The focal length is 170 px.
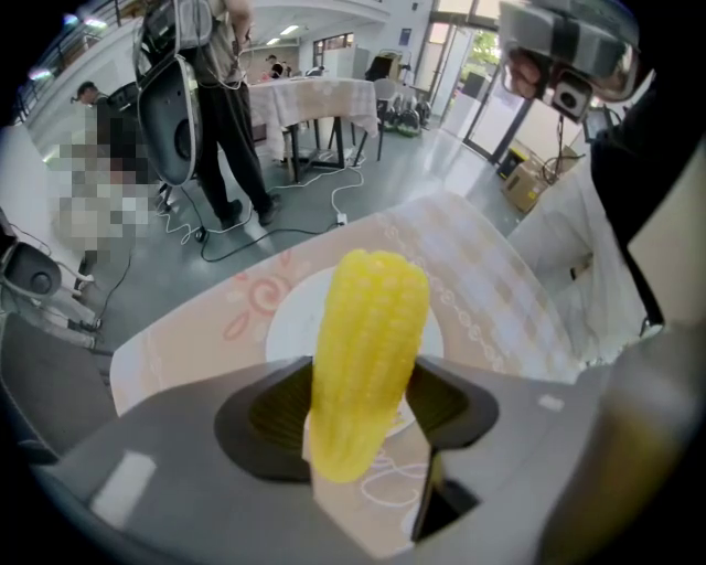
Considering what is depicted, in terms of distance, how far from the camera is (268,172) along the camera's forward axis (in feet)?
4.321

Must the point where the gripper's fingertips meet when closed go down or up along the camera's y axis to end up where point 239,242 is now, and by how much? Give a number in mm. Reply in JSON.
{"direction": "up", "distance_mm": 270}

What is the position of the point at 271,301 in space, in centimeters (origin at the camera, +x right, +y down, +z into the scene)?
(-8.1, 2.4, 14.2)

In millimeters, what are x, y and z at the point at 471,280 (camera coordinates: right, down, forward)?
(142, 7, 190)

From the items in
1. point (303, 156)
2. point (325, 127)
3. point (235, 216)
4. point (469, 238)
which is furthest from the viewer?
point (325, 127)

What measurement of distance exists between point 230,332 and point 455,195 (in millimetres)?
379

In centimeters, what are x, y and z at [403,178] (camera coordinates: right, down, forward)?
(43.3, -97.6, 151.9)

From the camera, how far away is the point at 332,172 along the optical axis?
4.620ft

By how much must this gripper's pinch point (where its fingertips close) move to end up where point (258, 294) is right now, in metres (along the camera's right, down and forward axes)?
(-0.103, -0.036, 0.033)

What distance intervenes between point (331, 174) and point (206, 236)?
1142 millimetres

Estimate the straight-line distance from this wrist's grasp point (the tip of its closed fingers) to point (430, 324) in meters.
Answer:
0.078

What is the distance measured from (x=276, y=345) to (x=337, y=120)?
1.712 m

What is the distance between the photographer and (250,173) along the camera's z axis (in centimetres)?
73.7

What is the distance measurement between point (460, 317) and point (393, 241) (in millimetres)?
117

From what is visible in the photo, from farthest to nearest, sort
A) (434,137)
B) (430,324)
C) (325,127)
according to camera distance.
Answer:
(434,137) > (325,127) > (430,324)

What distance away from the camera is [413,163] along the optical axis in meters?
1.725

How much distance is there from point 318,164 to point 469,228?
5.457 feet

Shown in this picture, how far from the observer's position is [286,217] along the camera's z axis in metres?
1.088

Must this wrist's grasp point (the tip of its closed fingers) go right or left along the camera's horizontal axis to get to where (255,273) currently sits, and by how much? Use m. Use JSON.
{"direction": "left", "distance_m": 0.112}

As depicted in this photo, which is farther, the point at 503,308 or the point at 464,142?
the point at 464,142

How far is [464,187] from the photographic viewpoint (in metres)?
1.683

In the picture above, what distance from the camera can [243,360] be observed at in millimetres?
119

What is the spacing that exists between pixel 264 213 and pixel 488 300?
4.041 feet

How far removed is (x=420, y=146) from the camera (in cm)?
208.2

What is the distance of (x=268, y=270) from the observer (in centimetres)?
15.4

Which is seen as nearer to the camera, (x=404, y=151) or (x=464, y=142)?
(x=404, y=151)

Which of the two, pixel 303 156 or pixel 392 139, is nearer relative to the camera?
pixel 303 156
